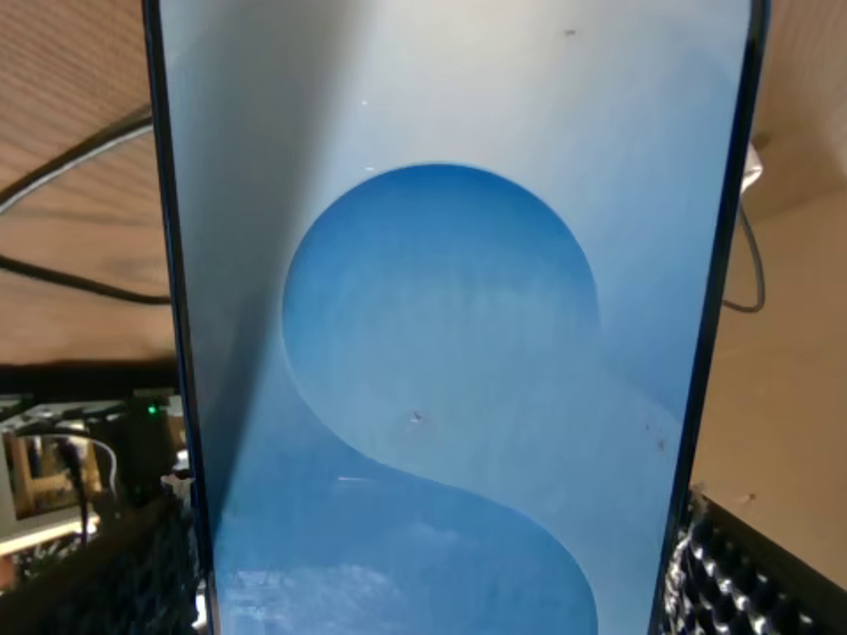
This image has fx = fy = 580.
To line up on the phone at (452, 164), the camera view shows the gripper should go up.
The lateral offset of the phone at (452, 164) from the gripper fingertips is 0.003 m to the right.
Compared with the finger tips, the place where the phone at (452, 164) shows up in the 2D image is higher.
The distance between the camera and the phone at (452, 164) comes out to 0.071 m.
